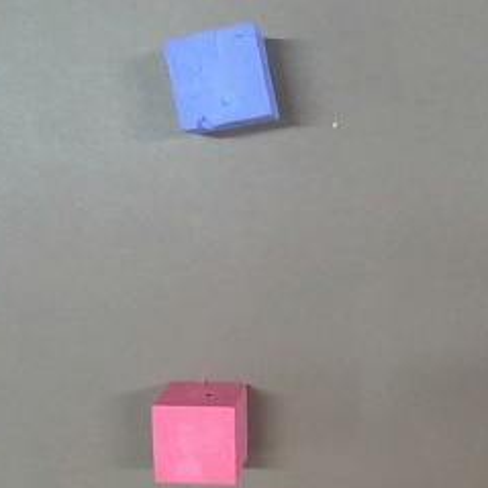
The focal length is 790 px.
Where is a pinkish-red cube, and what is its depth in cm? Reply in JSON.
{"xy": [199, 417], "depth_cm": 56.3}
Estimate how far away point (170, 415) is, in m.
0.563
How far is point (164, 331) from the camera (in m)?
0.609
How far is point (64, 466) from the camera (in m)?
0.634
